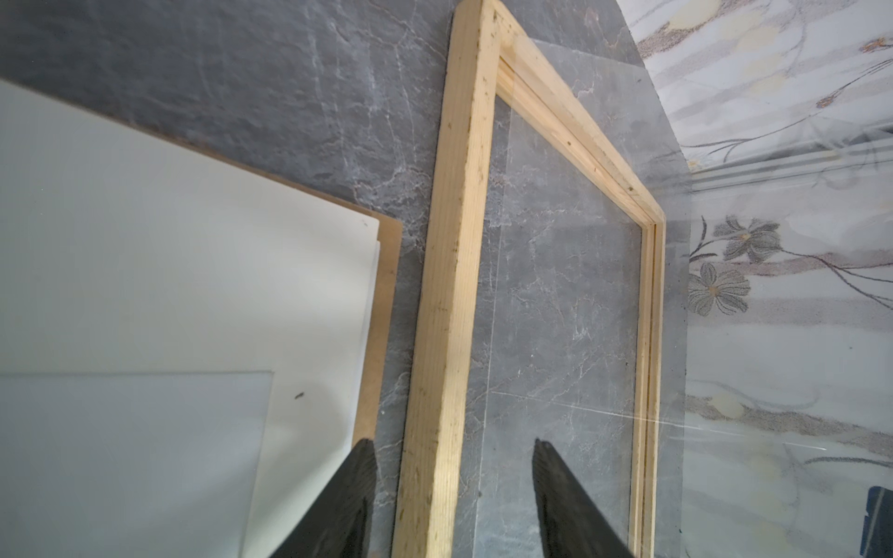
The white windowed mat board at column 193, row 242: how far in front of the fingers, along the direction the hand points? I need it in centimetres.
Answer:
1.4 centimetres
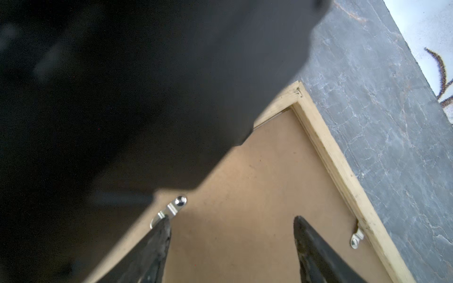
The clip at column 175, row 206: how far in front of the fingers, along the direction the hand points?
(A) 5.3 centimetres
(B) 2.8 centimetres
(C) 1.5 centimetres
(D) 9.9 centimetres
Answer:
C
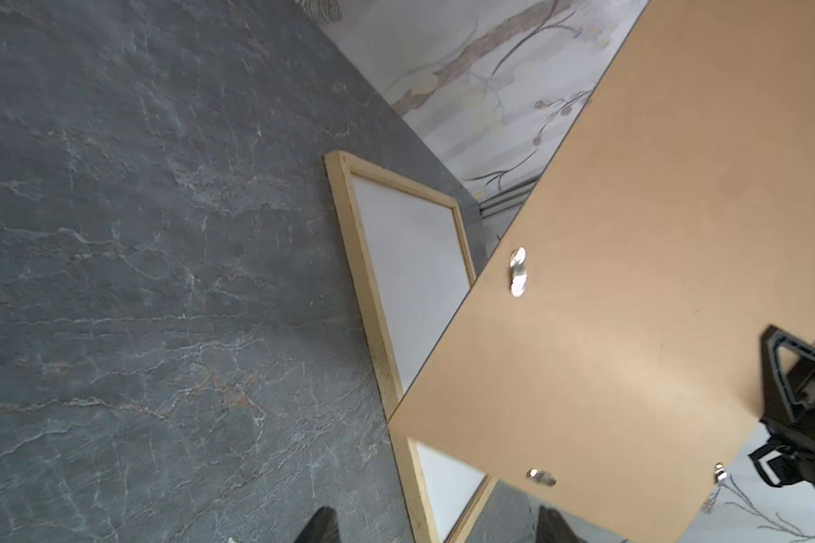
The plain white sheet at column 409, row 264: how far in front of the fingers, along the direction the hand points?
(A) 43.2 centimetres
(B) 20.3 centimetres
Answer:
A
